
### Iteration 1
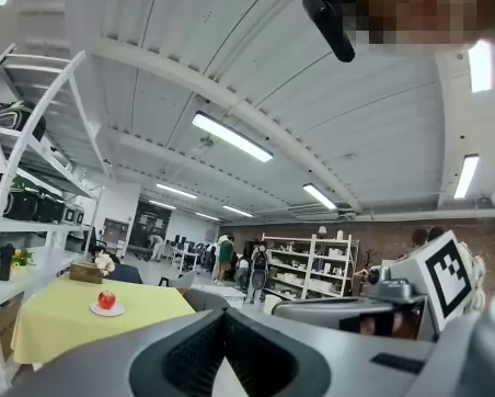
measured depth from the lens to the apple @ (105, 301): 0.45 m.

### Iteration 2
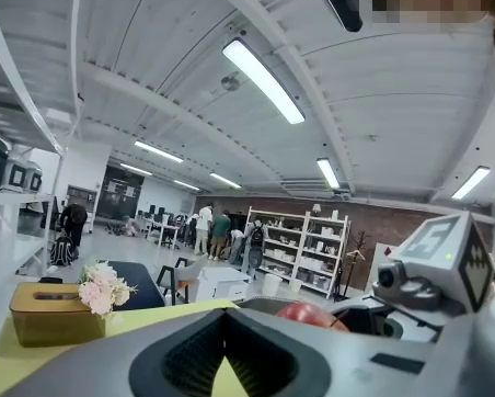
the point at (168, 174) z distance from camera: 5.00 m.
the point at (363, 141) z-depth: 2.50 m.
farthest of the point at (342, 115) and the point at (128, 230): The point at (128, 230).
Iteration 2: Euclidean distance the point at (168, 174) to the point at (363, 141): 5.03 m.
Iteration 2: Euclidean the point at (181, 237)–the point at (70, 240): 3.23 m.
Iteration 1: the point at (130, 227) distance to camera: 4.71 m.
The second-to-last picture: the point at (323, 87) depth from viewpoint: 1.63 m.
